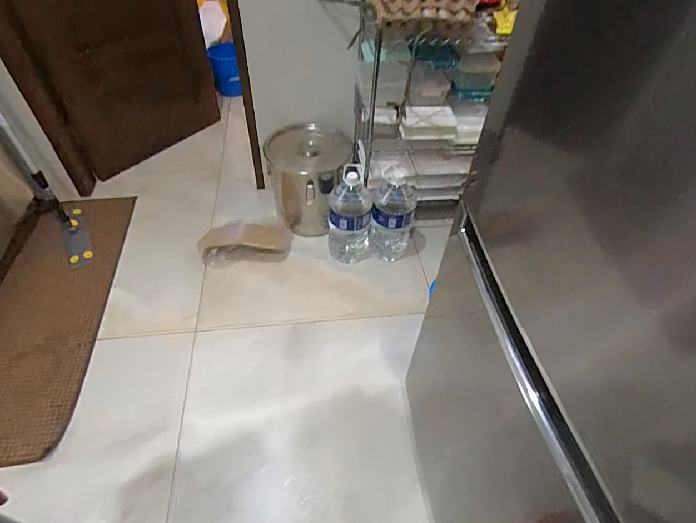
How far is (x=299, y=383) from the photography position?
1.337m

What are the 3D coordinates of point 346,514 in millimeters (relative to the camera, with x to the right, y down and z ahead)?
(-4, 676, 1082)

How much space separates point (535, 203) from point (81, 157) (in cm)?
202.0

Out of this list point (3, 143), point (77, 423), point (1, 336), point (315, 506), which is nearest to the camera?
point (315, 506)

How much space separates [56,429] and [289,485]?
2.528 ft

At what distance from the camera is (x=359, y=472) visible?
1158 mm

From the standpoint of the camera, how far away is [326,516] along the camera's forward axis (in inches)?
42.69

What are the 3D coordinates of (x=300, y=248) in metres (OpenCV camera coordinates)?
(-0.200, -0.055, 1.702)

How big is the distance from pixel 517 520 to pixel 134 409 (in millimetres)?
1165

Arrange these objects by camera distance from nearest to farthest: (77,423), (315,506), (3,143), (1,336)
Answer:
(315,506)
(77,423)
(1,336)
(3,143)

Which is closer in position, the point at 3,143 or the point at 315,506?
the point at 315,506

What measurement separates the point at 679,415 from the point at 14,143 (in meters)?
2.373

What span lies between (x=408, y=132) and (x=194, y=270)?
99.7 centimetres

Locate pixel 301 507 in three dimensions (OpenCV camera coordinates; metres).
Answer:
(-0.128, 0.671, 1.105)

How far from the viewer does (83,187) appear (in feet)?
6.804

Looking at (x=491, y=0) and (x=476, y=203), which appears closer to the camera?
(x=476, y=203)

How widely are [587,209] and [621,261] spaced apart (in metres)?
0.203

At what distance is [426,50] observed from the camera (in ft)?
4.297

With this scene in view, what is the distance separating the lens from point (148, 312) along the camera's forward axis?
1.548 metres

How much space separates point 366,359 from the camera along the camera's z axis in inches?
54.10

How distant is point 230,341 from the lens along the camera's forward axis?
4.721 feet

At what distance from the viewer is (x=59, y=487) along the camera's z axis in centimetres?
112.9

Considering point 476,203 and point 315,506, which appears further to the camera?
point 476,203
